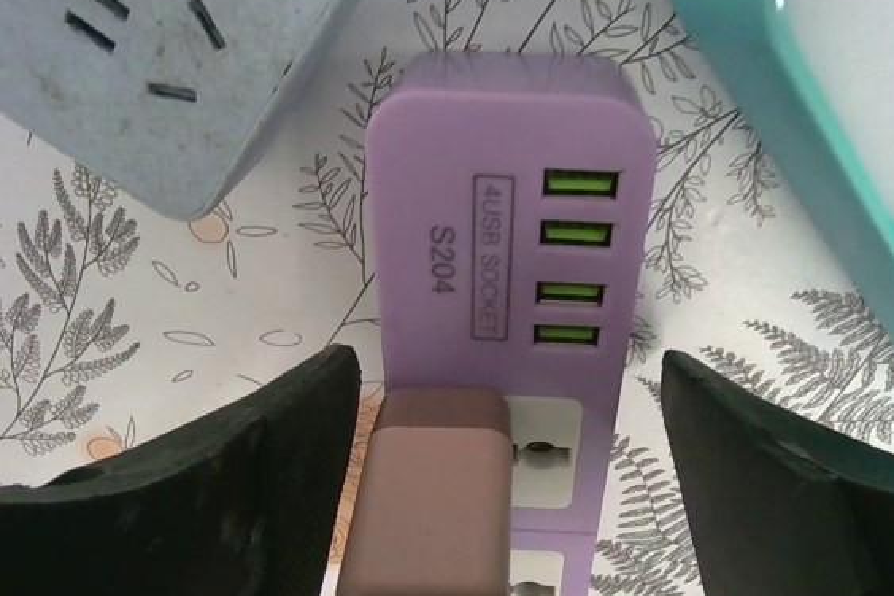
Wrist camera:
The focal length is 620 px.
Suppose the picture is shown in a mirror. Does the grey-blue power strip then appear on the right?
yes

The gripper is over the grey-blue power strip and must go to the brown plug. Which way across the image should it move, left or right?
right

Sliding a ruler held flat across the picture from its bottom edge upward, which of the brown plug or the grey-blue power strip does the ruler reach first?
the brown plug

